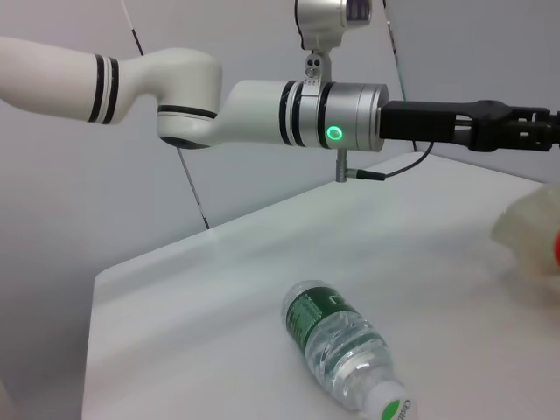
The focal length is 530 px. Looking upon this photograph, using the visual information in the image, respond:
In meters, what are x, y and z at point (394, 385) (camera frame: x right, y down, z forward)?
(0.073, 0.117, 0.358)

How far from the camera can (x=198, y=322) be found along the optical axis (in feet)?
1.994

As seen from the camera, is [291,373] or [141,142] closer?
[291,373]

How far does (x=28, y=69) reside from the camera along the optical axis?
0.440 meters

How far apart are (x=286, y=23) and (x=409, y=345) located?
568mm

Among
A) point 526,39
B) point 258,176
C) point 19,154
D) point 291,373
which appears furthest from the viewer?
point 258,176

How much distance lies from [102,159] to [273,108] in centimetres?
44.9

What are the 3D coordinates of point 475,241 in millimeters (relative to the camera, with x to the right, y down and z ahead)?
(214, 34, 603)

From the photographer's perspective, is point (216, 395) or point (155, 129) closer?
point (216, 395)

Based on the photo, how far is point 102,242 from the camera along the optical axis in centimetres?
85.1

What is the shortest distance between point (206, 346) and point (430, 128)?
313mm

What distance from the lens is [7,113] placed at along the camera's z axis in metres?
0.755

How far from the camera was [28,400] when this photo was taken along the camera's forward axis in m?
0.887

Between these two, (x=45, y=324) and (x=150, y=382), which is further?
(x=45, y=324)

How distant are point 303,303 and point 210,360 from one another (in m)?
0.133

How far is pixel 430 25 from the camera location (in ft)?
2.603

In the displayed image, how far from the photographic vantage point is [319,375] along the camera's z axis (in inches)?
16.12

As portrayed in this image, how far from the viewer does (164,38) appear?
789 millimetres

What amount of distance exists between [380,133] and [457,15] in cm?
38.1

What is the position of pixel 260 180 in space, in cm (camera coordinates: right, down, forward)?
(-4.4, -5.3, 90.6)

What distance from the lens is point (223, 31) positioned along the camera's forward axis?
811 mm

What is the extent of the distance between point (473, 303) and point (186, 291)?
363mm

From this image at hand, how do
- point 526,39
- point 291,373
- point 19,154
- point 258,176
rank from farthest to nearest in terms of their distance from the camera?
point 258,176 → point 19,154 → point 526,39 → point 291,373
